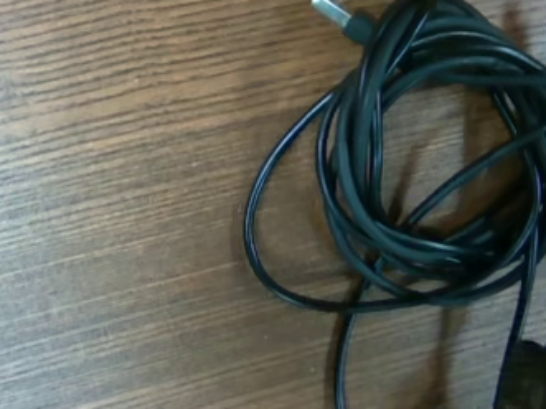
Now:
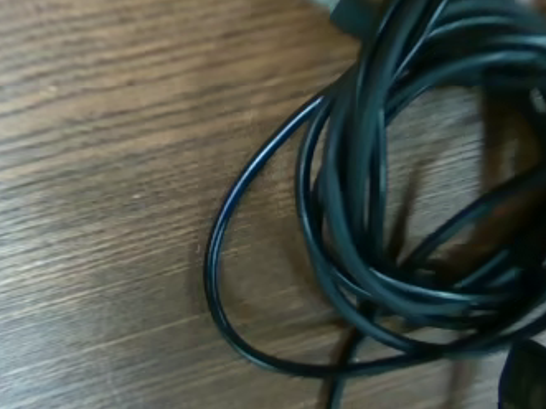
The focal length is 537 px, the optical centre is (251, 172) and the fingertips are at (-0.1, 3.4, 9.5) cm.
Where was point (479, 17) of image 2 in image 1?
[453, 31]
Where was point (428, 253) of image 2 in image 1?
[420, 217]
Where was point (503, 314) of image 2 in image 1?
[481, 268]
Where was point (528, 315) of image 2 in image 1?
[500, 270]
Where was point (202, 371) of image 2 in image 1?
[238, 308]
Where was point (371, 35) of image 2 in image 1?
[370, 43]
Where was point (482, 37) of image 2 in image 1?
[455, 45]
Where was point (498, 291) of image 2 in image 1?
[478, 247]
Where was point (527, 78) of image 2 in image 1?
[491, 76]
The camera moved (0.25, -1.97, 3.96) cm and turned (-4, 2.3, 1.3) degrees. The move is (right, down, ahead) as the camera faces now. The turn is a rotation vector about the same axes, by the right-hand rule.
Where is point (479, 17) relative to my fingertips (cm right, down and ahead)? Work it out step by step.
Same point in image 1: (453, 31)
Lens distortion: small
With the camera's turn undone = (453, 31) rotated by (4, -2.3, -1.3) degrees = (429, -12)
Parallax in x = 429 - 479 = -50 px
Pixels from centre = 429 - 251 = 178 px
Depth = (focal length * move right - pixels from centre * move ahead) / parallax = (537 * 0.25 - 178 * 3.96) / (-50) = (134.25 - 704.88) / (-50) = -570.63 / (-50) = 11.4 cm
Right of the camera = (x - centre x) * depth / focal length = (479 - 251) * 11.4 / 537 = 4.8 cm
Down from the camera = (y - centre y) * depth / focal length = (17 - 172) * 11.4 / 537 = -3.3 cm
Offset = (right, down, depth) - fingertips = (4.8, -3.3, 11.4) - (-0.1, 3.4, 9.5) = (4.9, -6.7, 1.9) cm
If I closed now, would that point be between the fingertips? no
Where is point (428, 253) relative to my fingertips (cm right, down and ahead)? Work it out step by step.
Same point in image 1: (420, 217)
Lens distortion: small
With the camera's turn undone = (420, 217) rotated by (4, -2.3, -1.3) degrees = (397, 176)
Parallax in y = 176 - 253 = -77 px
Pixels from centre = 176 - 172 = 4 px
Depth = (focal length * move down - pixels from centre * move ahead) / parallax = (537 * (-1.97) - 4 * 3.96) / (-77) = (-1057.89 - 15.84) / (-77) = -1073.73 / (-77) = 13.9 cm
Right of the camera = (x - centre x) * depth / focal length = (428 - 251) * 13.9 / 537 = 4.6 cm
Down from the camera = (y - centre y) * depth / focal length = (253 - 172) * 13.9 / 537 = 2.1 cm
Offset = (right, down, depth) - fingertips = (4.6, 2.1, 13.9) - (-0.1, 3.4, 9.5) = (4.7, -1.3, 4.4) cm
If I closed now, would that point be between the fingertips? no
